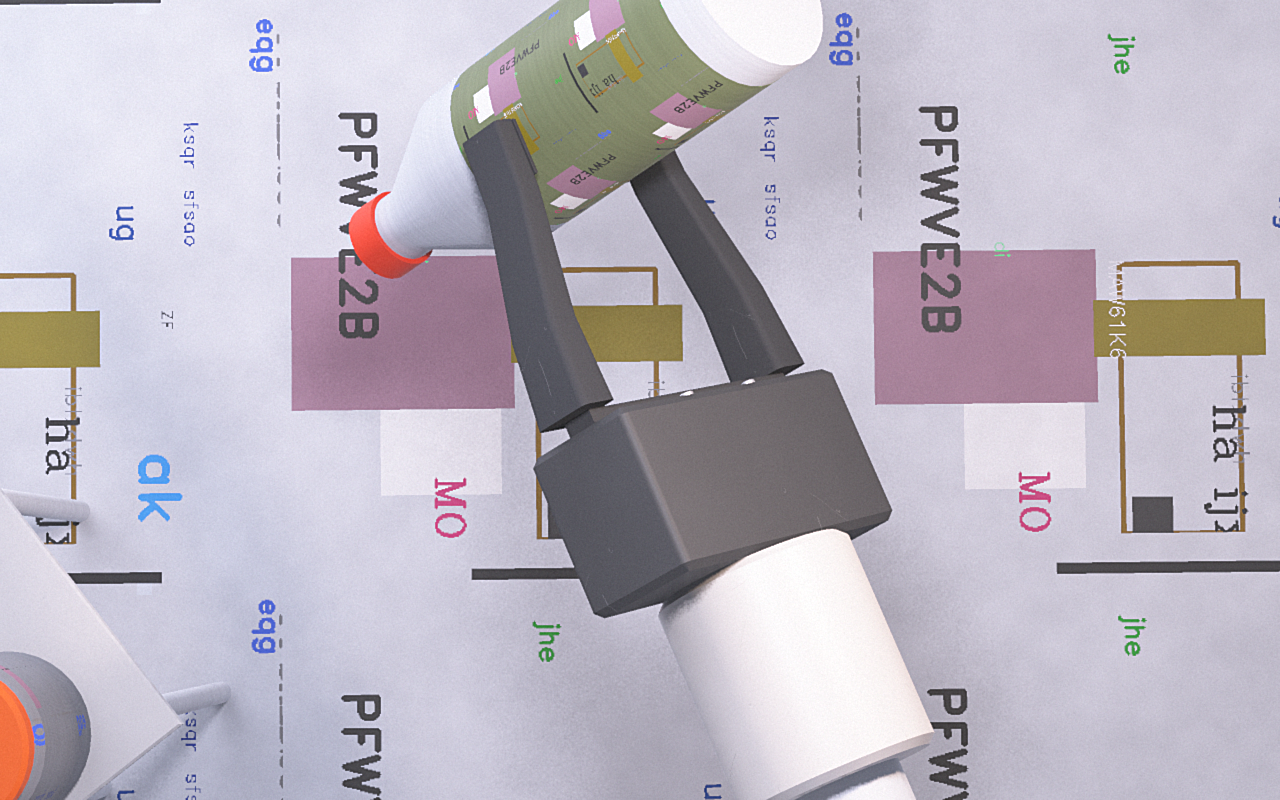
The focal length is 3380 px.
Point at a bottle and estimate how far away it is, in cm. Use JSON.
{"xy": [580, 110], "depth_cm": 115.5}
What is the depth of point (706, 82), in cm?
113.2
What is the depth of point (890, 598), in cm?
156.9
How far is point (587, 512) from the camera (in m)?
1.136
